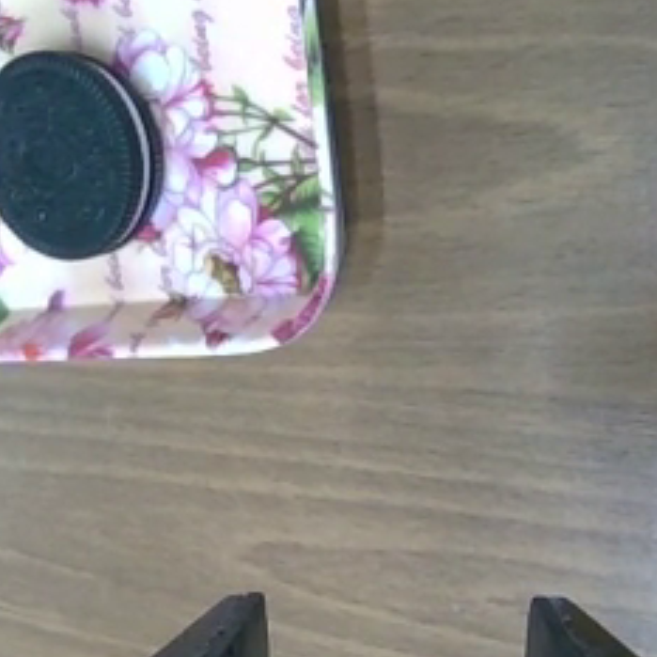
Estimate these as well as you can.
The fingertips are 8.6 cm off the work surface.
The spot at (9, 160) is 1.7 cm above the work surface.
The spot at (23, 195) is 1.7 cm above the work surface.
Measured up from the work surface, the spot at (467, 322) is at 0.0 cm.
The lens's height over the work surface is 20.8 cm.
